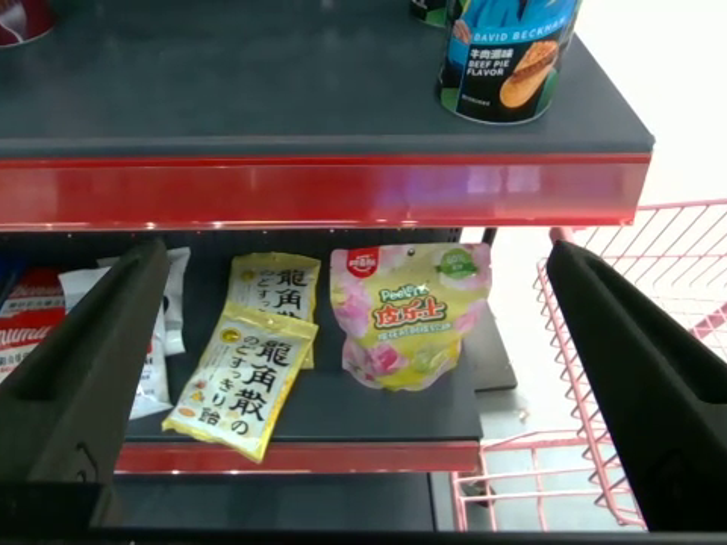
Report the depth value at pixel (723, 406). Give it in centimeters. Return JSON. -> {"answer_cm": 8.4}
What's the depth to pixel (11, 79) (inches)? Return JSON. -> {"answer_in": 11.9}
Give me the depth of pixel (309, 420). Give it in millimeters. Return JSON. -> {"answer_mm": 638}
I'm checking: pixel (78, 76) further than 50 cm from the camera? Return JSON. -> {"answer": false}
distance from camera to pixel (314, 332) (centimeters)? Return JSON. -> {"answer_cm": 68.6}
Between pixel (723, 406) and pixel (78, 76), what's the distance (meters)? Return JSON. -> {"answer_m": 0.365}
